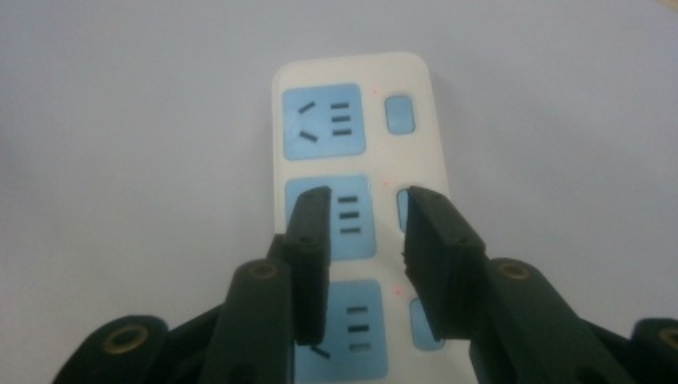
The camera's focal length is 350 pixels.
how wide the blue switch seen at (398, 103) is (metres)? Answer in JSON. -> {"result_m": 0.011}
Could you work out the distance between the blue switch seen at (398, 103) and the power strip seen at (357, 135) (metres)? Answer in JSON. -> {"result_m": 0.024}
